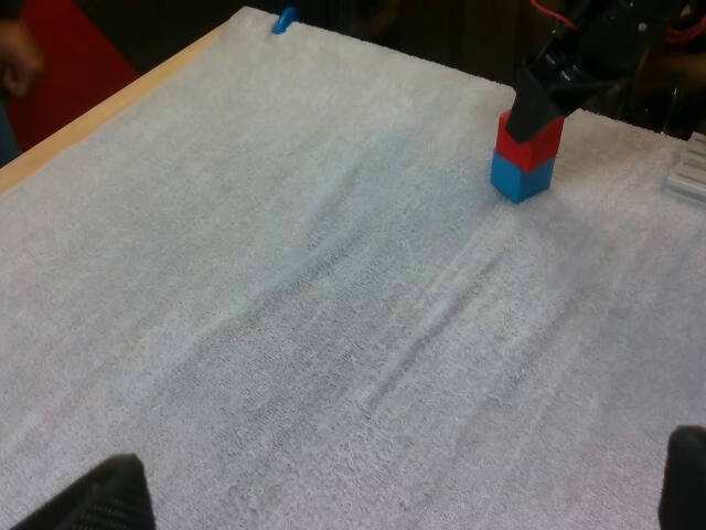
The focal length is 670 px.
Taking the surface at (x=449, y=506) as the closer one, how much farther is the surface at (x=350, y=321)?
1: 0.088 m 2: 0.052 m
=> 1
